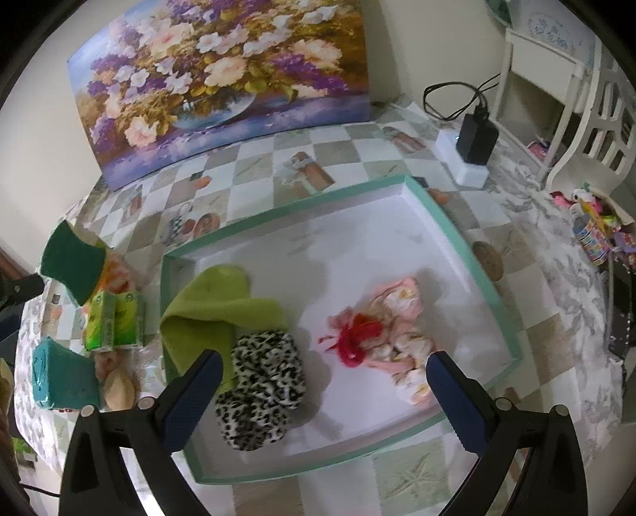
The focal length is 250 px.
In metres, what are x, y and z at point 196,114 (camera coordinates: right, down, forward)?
(-0.224, -0.295, 0.317)

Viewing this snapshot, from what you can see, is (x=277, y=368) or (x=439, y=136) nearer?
(x=277, y=368)

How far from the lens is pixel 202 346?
0.179 metres

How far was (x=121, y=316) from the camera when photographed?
0.198 metres

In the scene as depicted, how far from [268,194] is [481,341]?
0.289 m

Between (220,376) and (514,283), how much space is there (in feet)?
0.927

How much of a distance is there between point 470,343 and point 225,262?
0.253 metres

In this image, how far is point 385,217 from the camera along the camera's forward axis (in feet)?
0.831

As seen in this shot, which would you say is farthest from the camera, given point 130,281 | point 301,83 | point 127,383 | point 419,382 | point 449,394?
point 301,83

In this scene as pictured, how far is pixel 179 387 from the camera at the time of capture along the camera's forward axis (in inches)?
2.85

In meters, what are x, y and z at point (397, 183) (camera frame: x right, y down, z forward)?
(0.086, -0.111, 0.254)

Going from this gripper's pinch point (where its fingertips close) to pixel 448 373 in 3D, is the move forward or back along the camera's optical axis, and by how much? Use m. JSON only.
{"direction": "back", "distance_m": 0.047}

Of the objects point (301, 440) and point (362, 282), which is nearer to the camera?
point (301, 440)

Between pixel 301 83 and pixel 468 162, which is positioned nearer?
pixel 468 162

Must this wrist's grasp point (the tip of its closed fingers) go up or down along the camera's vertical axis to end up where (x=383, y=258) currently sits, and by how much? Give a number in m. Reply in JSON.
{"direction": "up", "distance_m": 0.057}

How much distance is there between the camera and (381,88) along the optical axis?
38.9cm

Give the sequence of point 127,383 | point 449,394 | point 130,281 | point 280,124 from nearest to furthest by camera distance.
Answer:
1. point 449,394
2. point 127,383
3. point 130,281
4. point 280,124

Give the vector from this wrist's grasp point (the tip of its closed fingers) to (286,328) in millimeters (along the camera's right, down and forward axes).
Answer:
(-31, 4, 72)

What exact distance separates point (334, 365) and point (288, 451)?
0.083 metres

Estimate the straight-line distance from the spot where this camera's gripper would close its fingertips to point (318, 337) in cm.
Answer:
7.2

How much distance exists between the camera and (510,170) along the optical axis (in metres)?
0.299

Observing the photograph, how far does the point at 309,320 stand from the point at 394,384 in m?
0.088

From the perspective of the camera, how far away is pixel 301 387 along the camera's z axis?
0.162m

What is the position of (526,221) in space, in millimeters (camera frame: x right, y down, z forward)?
(287, -82, 246)

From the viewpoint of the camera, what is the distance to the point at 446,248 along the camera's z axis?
0.737 feet

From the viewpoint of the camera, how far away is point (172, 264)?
23.4cm

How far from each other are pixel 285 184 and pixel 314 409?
0.258m
